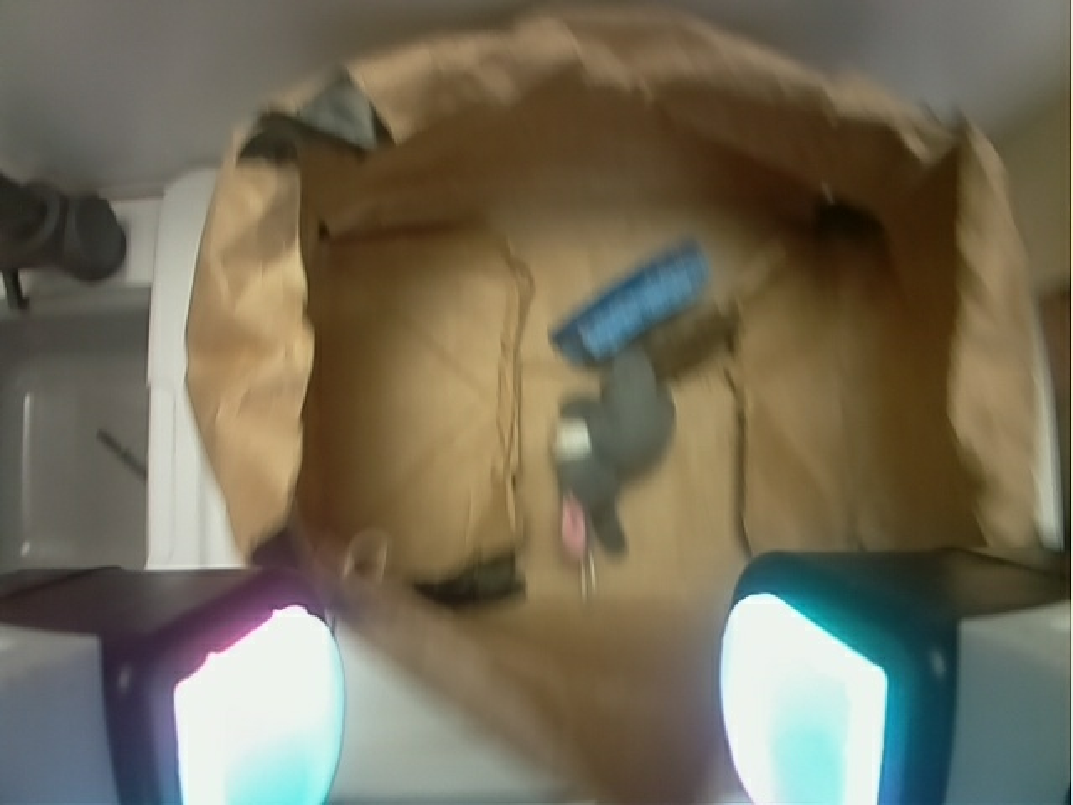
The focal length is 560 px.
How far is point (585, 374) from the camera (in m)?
0.248
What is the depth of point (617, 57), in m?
0.162
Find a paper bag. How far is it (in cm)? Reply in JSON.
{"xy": [235, 334], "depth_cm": 15.5}
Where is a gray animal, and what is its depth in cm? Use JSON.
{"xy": [619, 440], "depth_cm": 22.0}
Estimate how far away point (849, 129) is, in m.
0.162
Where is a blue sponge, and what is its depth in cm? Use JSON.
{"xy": [629, 304], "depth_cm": 23.3}
